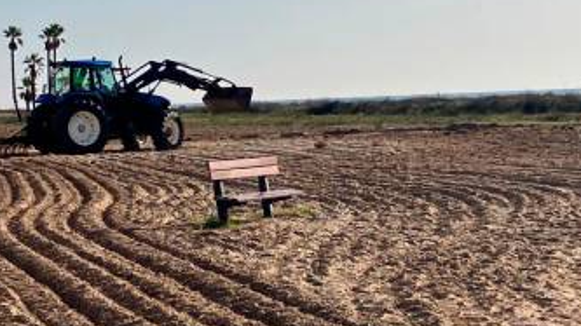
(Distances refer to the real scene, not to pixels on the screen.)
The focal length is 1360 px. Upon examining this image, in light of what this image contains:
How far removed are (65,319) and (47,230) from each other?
5.52m

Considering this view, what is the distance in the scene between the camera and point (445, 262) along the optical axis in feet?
37.6

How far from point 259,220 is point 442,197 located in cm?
344

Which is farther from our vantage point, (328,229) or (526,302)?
(328,229)

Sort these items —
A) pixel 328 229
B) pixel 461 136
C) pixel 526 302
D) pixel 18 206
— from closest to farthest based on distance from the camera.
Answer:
pixel 526 302 < pixel 328 229 < pixel 18 206 < pixel 461 136

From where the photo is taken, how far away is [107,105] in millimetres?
30670

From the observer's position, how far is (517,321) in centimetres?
856

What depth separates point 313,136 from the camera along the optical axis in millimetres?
38497

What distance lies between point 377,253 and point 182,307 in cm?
325

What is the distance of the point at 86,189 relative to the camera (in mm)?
20084

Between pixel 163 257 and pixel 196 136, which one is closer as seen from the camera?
pixel 163 257

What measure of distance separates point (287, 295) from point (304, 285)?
53cm

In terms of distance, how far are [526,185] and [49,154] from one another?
47.8 ft

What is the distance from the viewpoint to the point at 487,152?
2788 centimetres

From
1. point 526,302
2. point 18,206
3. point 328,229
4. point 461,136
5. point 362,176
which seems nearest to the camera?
point 526,302

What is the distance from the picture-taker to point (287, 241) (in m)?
13.0

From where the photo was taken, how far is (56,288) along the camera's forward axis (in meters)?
10.4

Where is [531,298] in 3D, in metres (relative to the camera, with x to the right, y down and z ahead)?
(1.69, 0.95, 9.44)

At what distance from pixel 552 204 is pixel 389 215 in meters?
2.12

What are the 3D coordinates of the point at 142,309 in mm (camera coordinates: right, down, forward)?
(-1012, 1001, 9298)

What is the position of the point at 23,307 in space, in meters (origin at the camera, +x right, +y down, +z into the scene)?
(-1.87, 1.02, 9.59)

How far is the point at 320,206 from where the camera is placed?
1655cm

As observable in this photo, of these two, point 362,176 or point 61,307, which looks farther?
point 362,176
